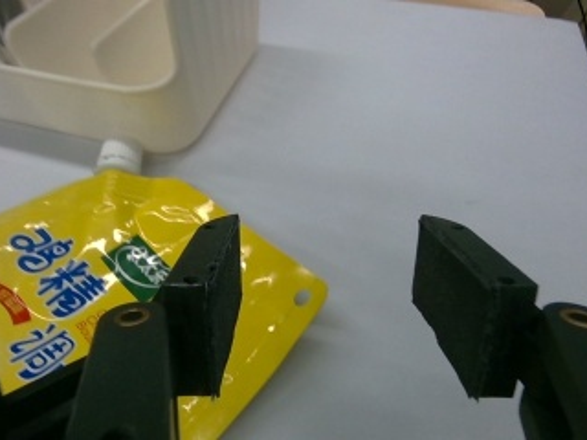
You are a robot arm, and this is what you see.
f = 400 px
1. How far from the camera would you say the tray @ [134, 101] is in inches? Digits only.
7.4
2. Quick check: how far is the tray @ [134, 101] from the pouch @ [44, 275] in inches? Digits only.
3.4
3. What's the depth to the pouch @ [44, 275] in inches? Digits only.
6.5
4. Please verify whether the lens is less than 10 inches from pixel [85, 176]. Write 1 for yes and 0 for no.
1
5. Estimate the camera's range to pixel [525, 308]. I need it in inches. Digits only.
2.7
